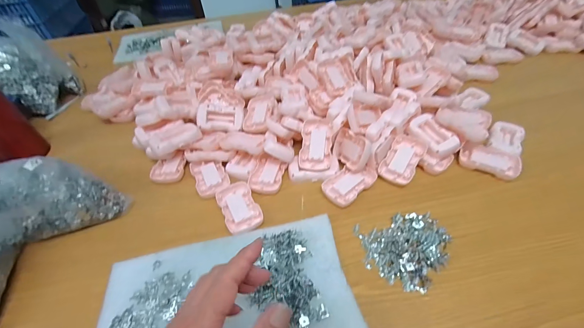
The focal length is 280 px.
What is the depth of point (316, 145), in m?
0.477
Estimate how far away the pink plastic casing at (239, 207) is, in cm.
43.8
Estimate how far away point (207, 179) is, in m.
0.484
